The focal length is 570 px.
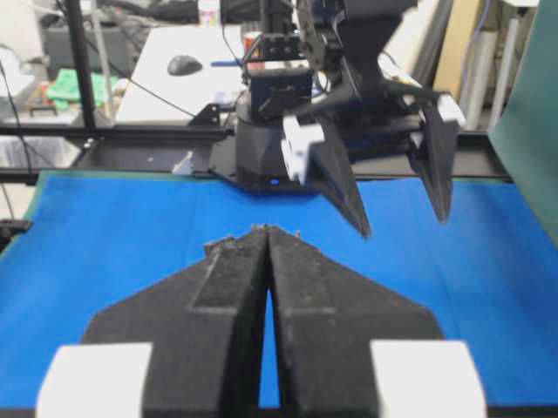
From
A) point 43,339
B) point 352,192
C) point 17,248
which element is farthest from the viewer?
point 17,248

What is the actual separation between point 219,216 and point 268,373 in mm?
284

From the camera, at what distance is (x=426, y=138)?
401 millimetres

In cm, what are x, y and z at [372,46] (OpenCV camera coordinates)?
(6.9, -12.1, 40.0)

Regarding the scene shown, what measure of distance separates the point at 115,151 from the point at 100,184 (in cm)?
12.0

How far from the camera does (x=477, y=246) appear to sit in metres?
0.699

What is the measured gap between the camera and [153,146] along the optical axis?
0.937 meters

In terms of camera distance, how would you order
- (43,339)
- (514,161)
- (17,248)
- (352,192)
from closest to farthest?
(352,192), (43,339), (17,248), (514,161)

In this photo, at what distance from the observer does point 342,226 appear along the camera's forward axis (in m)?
0.731

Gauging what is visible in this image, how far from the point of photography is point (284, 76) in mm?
713

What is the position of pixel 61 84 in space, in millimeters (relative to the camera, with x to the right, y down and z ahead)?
(-1041, -644, 2754)

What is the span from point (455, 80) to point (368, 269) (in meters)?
2.211

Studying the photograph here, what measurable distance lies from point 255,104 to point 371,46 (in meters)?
0.351

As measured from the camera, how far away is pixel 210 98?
1164 mm

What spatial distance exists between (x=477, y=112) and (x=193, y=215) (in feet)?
7.554

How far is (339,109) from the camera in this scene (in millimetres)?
403

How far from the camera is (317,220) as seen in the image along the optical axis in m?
0.742

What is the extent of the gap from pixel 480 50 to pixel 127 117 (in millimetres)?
1990

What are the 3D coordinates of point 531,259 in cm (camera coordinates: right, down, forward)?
(30.6, 5.0, 67.7)

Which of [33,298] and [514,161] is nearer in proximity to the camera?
[33,298]

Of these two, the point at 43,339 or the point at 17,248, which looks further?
the point at 17,248

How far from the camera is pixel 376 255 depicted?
67.7cm
